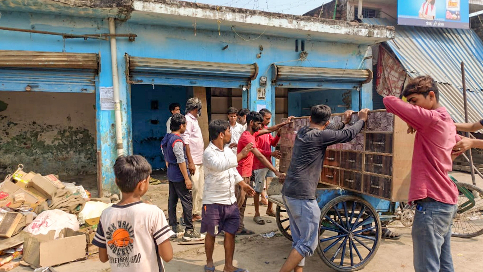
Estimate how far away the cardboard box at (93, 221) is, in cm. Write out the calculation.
Edges: (84, 223), (99, 220)
Real span ~ 21.2 cm
Apparent span = sqrt((99 - 84)**2 + (223 - 220)**2) = 15 px
Focal length ~ 340 px
Distance = focal length * real span / apparent span = 340 * 21.2 / 15 = 480.5 cm
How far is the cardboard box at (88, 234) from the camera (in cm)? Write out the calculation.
Edges: (88, 226), (88, 244)
Real span ~ 23.2 cm
Apparent span = 244 - 226 = 18 px
Distance = focal length * real span / apparent span = 340 * 23.2 / 18 = 438.2 cm
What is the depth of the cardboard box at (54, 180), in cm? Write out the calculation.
Edges: (48, 174), (64, 187)
Real span ~ 37.7 cm
Apparent span = sqrt((64 - 48)**2 + (187 - 174)**2) = 21 px
Distance = focal length * real span / apparent span = 340 * 37.7 / 21 = 610.4 cm
